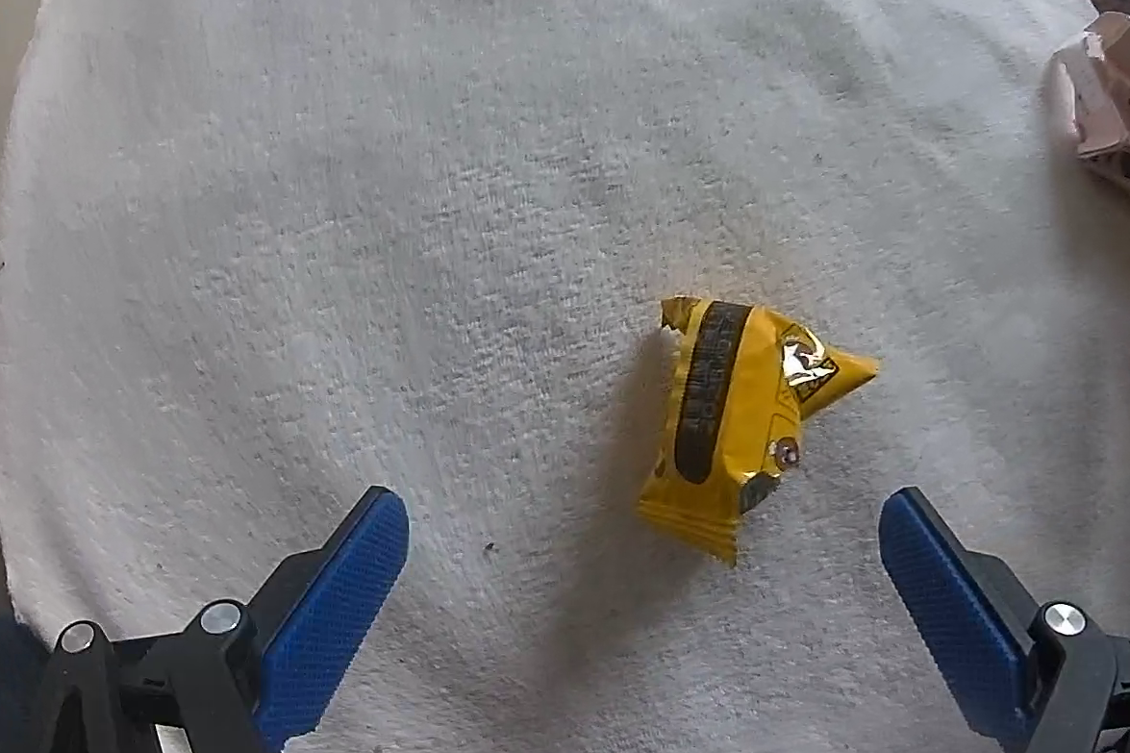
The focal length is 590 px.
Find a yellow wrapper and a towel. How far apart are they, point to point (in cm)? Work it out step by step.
Yellow wrapper: pixel (742, 421), depth ≈ 10.7 cm
Towel: pixel (454, 118), depth ≈ 15.4 cm
Gap in the image plane ≈ 10.5 cm
Depth gap = 15.4 − 10.7 = 4.7 cm
Straight-line distance = √(gap in the image plane² + depth gap²) = √(10.5² + 4.7²) = 11.5 cm
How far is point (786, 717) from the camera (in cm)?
13.8
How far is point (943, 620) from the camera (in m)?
0.081
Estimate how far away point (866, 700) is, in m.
0.142
